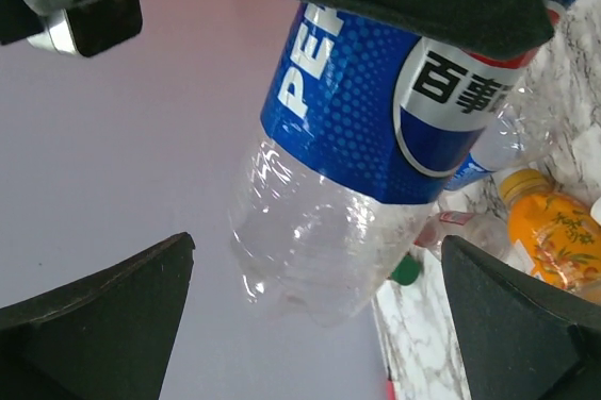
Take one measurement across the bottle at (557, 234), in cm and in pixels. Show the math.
Real span ≈ 6.4 cm
Edges: (524, 262), (589, 210)
Span in pixels = √((589 − 524)² + (262 − 210)²) = 83 px
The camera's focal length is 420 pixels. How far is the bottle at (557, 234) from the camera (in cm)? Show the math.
Distance from the camera = focal length × real span ÷ span in pixels = 420 × 6.4 ÷ 83 = 32.4 cm
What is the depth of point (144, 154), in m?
0.65
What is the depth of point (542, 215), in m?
0.33
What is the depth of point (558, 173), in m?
0.36
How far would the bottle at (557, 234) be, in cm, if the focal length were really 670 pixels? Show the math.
Distance from the camera = focal length × real span ÷ span in pixels = 670 × 6.4 ÷ 83 = 51.7 cm
